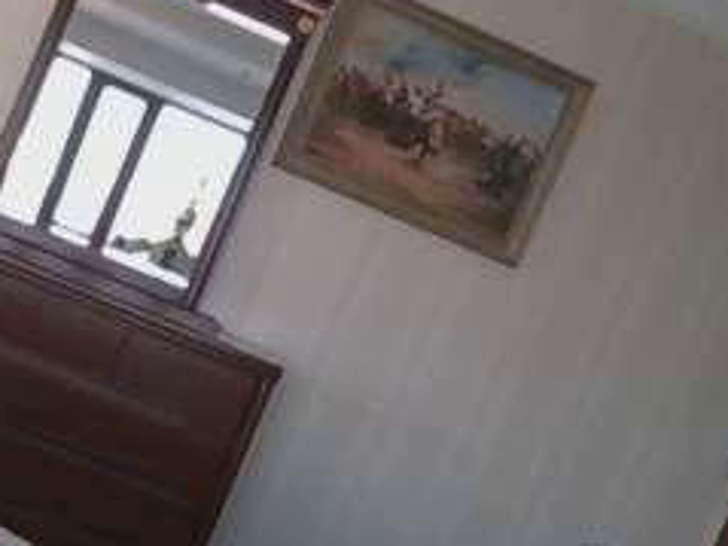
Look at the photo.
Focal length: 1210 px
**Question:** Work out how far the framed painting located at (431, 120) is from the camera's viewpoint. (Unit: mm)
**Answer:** 3528 mm.

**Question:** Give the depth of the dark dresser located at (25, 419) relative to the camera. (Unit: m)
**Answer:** 3.017 m.

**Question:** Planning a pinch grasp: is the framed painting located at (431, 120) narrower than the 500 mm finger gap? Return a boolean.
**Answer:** False

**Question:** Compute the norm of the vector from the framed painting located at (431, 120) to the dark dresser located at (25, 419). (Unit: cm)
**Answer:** 146.2 cm.

